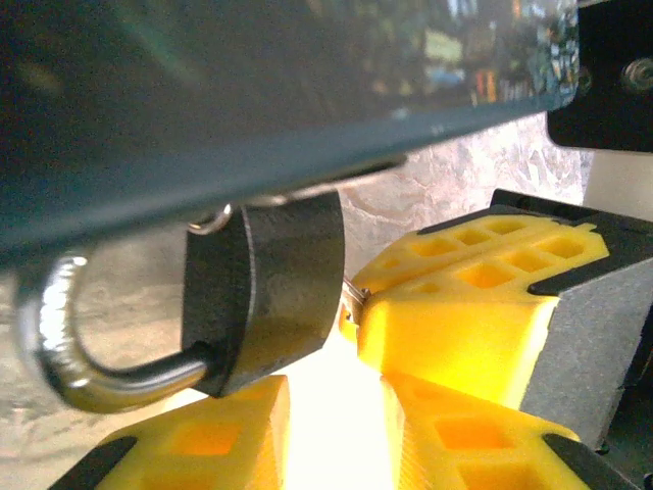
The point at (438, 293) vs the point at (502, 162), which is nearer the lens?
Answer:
point at (438, 293)
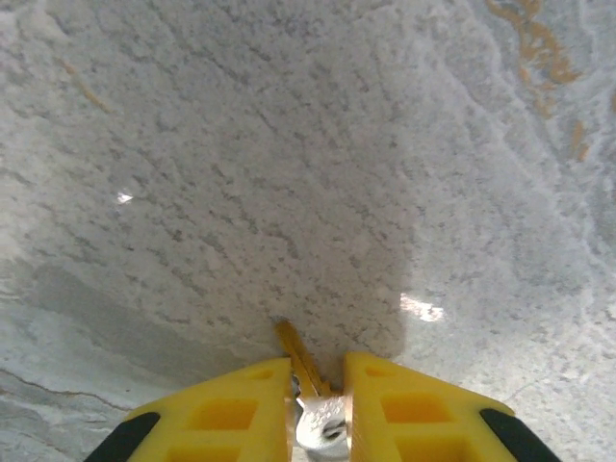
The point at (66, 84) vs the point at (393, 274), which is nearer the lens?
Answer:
point at (66, 84)
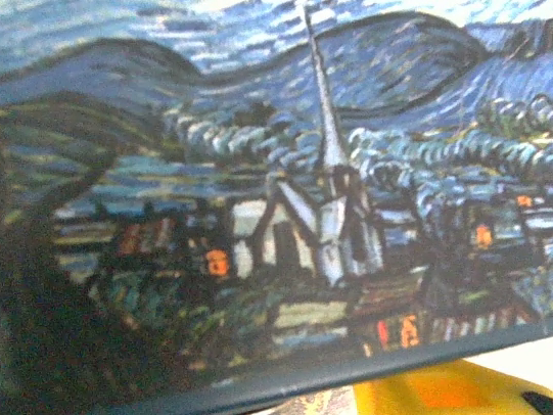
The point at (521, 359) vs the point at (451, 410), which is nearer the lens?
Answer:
point at (451, 410)
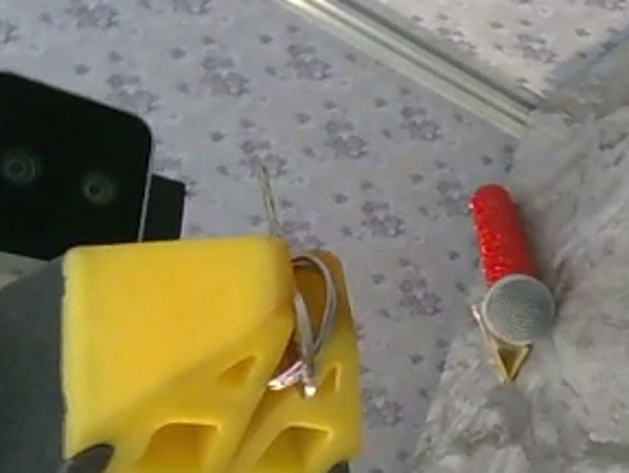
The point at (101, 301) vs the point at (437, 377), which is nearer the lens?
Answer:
point at (101, 301)
